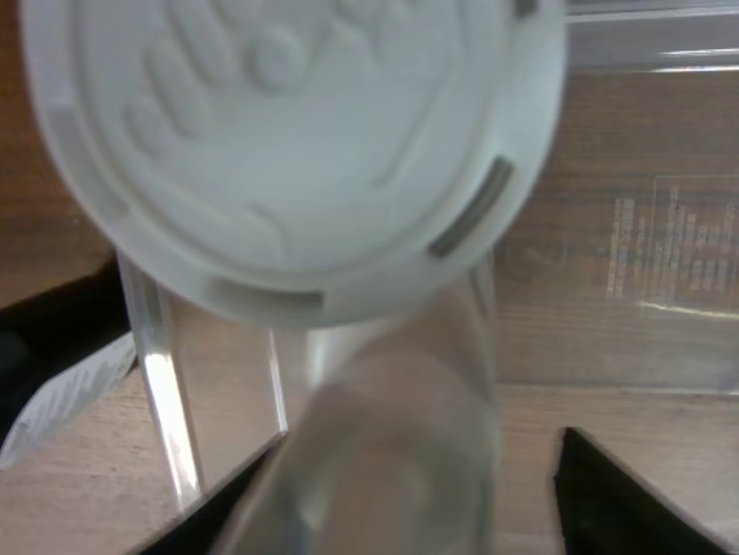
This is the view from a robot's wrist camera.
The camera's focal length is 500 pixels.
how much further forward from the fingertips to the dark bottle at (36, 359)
Around 1.9 in
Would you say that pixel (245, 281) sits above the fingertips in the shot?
Yes
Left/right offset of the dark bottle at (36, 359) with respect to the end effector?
4.6 in to the left
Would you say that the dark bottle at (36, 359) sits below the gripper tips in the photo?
No
